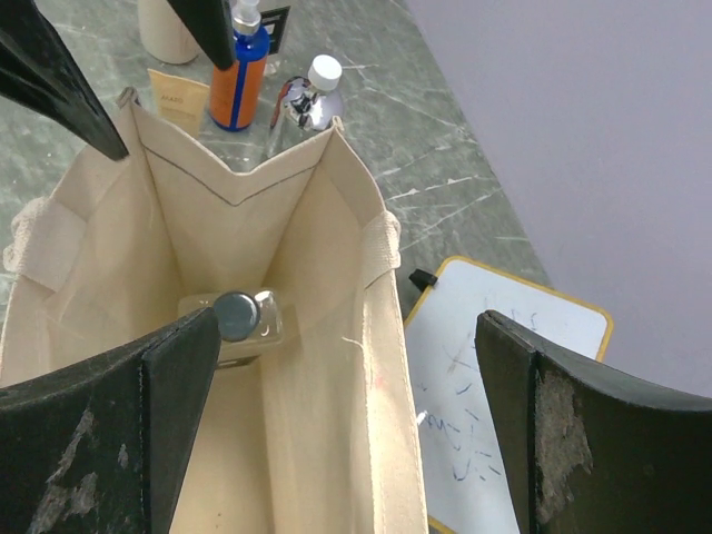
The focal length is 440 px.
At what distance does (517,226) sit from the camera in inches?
27.07

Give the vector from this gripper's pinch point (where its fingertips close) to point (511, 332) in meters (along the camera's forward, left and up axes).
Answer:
(-0.029, -0.043, -0.002)

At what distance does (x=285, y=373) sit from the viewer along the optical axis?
0.41 meters

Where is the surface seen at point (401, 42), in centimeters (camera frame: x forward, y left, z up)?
(73.1, -6.2, 37.1)

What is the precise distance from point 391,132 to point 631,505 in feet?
2.08

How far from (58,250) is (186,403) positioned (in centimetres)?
13.2

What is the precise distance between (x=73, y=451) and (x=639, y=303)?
64.3 centimetres

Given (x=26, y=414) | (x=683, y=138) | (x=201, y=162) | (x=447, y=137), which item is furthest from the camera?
(x=447, y=137)

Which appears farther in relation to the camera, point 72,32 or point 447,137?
point 447,137

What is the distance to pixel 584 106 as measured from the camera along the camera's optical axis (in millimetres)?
556

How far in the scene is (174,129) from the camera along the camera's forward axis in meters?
0.23

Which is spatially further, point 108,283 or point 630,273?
point 630,273

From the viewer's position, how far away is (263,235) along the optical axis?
32.2 centimetres

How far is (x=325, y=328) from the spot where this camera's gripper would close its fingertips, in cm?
19.5

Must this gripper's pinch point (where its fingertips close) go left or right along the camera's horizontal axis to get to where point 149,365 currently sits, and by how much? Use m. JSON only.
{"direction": "left", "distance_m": 0.044}

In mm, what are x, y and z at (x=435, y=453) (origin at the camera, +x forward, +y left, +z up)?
(433, -71, -188)

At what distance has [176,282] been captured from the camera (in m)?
0.37

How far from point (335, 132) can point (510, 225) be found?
48.4 centimetres

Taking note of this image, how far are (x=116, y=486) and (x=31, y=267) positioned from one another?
14.7 centimetres

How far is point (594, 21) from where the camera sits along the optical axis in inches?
20.28

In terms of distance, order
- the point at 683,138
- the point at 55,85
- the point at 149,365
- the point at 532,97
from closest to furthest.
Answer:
the point at 149,365, the point at 55,85, the point at 683,138, the point at 532,97

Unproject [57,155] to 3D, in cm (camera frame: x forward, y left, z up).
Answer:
(47.2, 33.5, 11.9)

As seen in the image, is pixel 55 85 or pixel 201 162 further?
pixel 201 162

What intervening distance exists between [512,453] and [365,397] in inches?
5.21

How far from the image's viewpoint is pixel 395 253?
0.25 metres

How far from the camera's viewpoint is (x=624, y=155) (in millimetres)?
531

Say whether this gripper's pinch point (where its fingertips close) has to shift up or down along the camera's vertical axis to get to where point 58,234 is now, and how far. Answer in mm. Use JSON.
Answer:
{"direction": "up", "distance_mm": 31}
